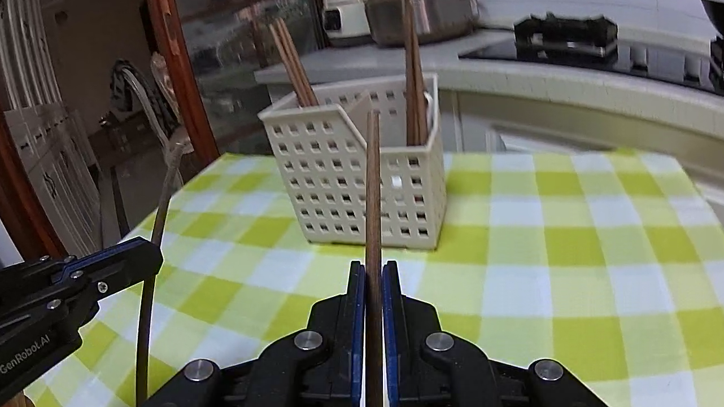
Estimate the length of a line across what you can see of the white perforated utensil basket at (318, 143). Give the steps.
Actual size: about 16.4 cm
Opposite edges: (346, 82), (359, 244)
Apparent size = sqrt((359 - 346)^2 + (244 - 82)^2) = 163 px
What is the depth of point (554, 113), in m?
0.49
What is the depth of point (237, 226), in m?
0.43
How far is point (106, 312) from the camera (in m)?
0.31
